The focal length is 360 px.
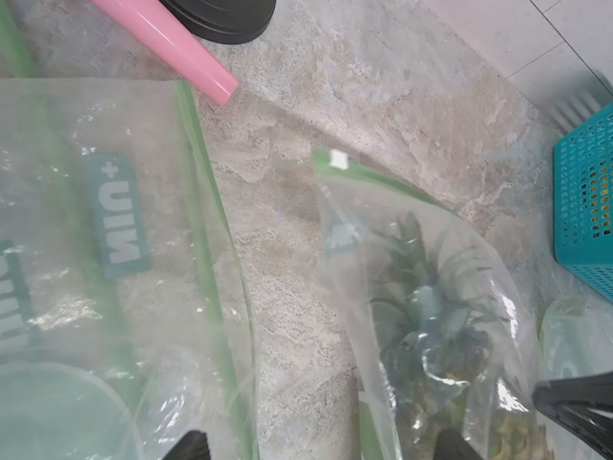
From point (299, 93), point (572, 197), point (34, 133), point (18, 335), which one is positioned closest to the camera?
point (18, 335)

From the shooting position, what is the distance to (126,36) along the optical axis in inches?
9.61

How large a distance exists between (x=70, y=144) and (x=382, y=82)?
277 mm

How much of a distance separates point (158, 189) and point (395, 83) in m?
0.264

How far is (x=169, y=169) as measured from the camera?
0.240m

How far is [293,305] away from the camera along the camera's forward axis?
0.882 ft

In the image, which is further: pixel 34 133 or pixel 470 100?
pixel 470 100

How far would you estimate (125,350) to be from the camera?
0.686ft

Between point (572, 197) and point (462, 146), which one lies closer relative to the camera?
point (462, 146)

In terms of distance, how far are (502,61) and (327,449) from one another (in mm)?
532

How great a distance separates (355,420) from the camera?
0.277 meters

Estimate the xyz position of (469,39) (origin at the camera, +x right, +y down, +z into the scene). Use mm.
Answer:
(228, -249, 495)

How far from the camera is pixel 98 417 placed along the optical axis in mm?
197

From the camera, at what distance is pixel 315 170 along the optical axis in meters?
0.301

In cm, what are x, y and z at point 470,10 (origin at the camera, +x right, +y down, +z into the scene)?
(21.4, -26.6, 46.1)

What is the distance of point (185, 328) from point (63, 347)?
0.062m

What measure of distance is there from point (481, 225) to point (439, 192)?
0.076m

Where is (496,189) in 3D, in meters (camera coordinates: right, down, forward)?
(0.238, -0.047, 0.439)

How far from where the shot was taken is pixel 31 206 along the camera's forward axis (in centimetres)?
20.0

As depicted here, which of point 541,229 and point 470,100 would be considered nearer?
point 470,100

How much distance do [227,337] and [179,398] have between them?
0.042 m

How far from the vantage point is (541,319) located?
0.439 metres

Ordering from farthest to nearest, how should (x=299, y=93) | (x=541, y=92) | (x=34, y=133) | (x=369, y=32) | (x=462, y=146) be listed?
(x=541, y=92)
(x=462, y=146)
(x=369, y=32)
(x=299, y=93)
(x=34, y=133)
